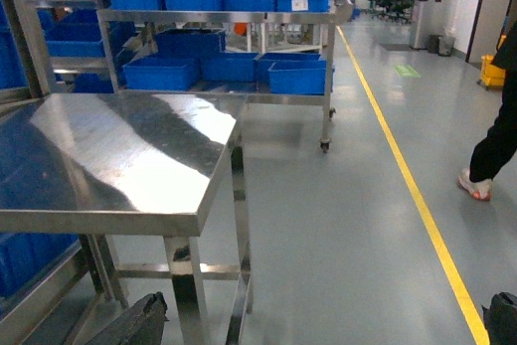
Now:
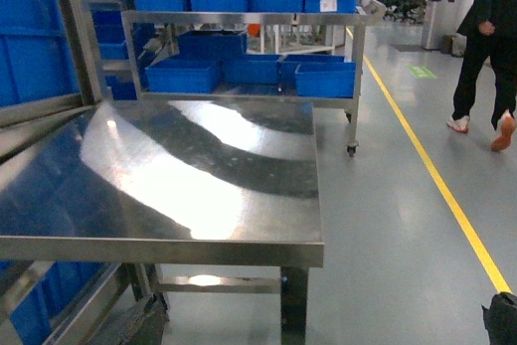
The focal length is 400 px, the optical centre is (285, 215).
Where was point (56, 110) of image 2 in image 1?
[0, 102]
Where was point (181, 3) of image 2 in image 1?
[156, 2]
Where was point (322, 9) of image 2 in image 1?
[294, 8]
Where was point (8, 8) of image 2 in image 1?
out of view
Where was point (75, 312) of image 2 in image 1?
[26, 294]
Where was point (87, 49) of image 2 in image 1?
[34, 45]
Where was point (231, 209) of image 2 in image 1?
[129, 188]
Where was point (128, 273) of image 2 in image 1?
[86, 260]
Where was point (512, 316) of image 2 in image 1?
on the gripper
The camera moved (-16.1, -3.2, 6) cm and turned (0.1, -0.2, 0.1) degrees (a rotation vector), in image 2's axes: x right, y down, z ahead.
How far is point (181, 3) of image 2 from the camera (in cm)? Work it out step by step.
Match in image 1: (156, 2)
Lens distortion: small
With the camera's turn undone = (156, 2) rotated by (-0.1, 0.2, -0.1) degrees = (157, 3)
Parallax in x = 157 − 181 = -24 px
Pixels from centre = 157 − 285 = -128 px
Depth = (focal length × move right − pixels from centre × move ahead) ÷ parallax = (400 × (-16.1) − (-128) × 6) ÷ (-24) = (-6440 − (-768)) ÷ (-24) = -5672 ÷ (-24) = 236.3 cm
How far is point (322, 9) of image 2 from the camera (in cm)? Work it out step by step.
Match in image 1: (294, 8)
Lens distortion: small
With the camera's turn undone = (294, 8) rotated by (-0.1, 0.2, -0.1) degrees = (295, 9)
Parallax in x = 295 − 322 = -27 px
Pixels from centre = 295 − 285 = 10 px
Depth = (focal length × move right − pixels from centre × move ahead) ÷ parallax = (400 × (-16.1) − 10 × 6) ÷ (-27) = (-6440 − 60) ÷ (-27) = -6500 ÷ (-27) = 240.7 cm
